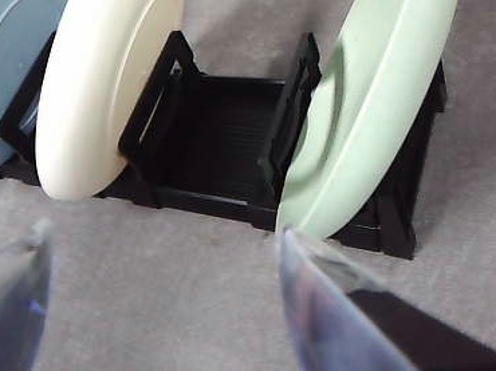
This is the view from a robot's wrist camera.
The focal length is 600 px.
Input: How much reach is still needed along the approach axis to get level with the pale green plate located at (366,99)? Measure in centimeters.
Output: 11.1 cm
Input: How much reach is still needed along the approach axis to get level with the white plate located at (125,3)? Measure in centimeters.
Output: 21.8 cm
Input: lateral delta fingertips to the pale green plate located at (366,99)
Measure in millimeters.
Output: 79 mm to the right
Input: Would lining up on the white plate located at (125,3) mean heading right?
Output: Nope
